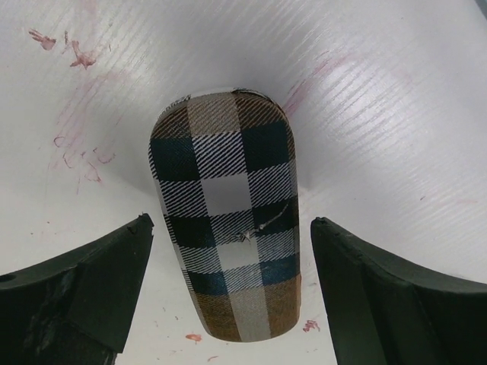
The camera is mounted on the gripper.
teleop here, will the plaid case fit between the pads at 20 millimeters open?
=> No
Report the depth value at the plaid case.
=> The camera is 114 millimeters from the plaid case.
